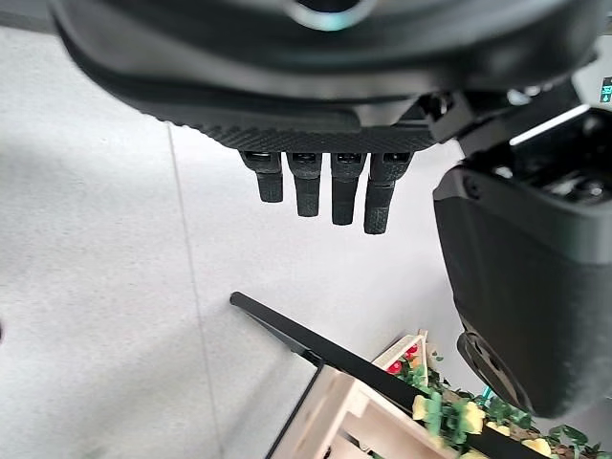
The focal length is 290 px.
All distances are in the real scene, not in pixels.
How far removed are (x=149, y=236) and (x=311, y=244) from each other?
416mm

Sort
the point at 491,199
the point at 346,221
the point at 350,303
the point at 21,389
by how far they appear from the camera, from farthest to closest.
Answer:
the point at 350,303 > the point at 21,389 > the point at 346,221 > the point at 491,199

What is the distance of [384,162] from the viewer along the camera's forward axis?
0.114 m

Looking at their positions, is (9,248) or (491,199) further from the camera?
(9,248)

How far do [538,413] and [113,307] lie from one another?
2.007ft

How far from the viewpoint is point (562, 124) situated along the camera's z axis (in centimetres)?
5.0

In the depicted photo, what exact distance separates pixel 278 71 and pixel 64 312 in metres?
0.598

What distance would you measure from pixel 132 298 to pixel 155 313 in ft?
0.173

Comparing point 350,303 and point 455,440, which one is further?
point 350,303

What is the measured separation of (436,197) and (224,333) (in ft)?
2.282

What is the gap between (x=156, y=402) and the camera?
592 mm

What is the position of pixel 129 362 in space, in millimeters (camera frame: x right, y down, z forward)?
(-357, 230, 544)

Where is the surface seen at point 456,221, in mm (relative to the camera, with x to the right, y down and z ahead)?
(32, -4, 68)

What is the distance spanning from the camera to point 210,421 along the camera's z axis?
69.2cm

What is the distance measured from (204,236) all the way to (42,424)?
1.309 ft

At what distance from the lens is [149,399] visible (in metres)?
0.581

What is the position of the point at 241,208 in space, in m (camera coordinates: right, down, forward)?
(-0.178, -0.070, 0.655)

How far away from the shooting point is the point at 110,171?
0.477 metres

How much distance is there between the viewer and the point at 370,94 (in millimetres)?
52

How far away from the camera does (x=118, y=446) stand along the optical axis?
0.552 m

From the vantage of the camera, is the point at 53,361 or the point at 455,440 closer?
the point at 455,440

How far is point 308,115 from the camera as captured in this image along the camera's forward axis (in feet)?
0.192

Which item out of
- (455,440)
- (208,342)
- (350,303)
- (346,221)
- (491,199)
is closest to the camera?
(491,199)
